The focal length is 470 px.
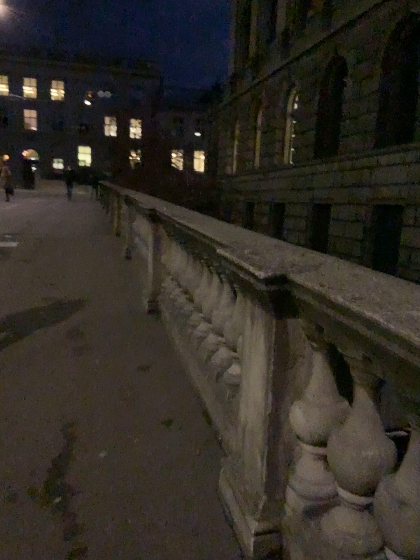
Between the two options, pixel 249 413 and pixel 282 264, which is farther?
pixel 249 413

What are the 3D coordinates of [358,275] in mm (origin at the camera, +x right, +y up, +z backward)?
(456, -5, -1430)

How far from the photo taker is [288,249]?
1.78m

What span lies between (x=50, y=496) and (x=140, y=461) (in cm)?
43

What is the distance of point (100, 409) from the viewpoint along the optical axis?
2.73 metres

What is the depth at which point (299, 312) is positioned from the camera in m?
1.51

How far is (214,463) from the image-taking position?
2.24m

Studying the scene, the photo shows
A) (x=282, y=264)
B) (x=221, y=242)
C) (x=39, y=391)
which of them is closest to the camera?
(x=282, y=264)

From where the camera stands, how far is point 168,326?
13.0ft

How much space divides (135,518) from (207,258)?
1682 millimetres

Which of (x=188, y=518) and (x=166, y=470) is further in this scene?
(x=166, y=470)

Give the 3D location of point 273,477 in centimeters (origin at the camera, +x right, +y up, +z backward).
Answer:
(23, -74, -170)

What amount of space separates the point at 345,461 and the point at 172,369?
208cm

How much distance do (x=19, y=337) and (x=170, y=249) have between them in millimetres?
1472

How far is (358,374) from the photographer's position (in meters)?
1.29

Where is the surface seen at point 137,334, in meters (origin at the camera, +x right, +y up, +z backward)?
(-0.61, -0.52, -4.04)

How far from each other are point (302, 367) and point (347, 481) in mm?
379

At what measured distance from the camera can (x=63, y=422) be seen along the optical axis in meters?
2.57

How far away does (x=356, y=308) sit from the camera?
3.58ft

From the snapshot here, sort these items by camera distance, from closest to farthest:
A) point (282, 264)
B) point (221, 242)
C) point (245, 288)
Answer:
point (282, 264) → point (245, 288) → point (221, 242)

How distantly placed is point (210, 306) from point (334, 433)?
1521mm

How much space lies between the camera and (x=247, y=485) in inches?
70.4
